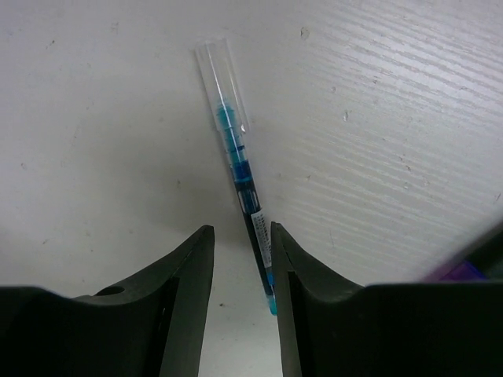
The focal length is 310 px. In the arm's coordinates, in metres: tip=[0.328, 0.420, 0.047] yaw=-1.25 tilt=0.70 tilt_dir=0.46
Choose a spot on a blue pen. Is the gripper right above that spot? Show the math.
Blue pen: pixel (240, 169)
Where the gripper would land: (245, 224)
Error right in the picture: about -0.002 m
Error up in the picture: about 0.029 m
Picture right, in the arm's axes = (cos(yaw), sin(yaw)) = (cos(-1.25), sin(-1.25)) = (0.315, -0.949)
Picture up, in the arm's axes = (-sin(yaw), cos(yaw)) = (0.949, 0.315)
Move = error right * picture right + error up * picture up = -0.002 * (0.315, -0.949) + 0.029 * (0.949, 0.315) = (0.027, 0.011) m
New position = tip + move = (0.328, 0.420) + (0.027, 0.011) = (0.355, 0.431) m
Length of the move = sqrt(0.027^2 + 0.011^2) = 0.029 m
Lined up (within 0.02 m)? 0.029 >= 0.02, so no
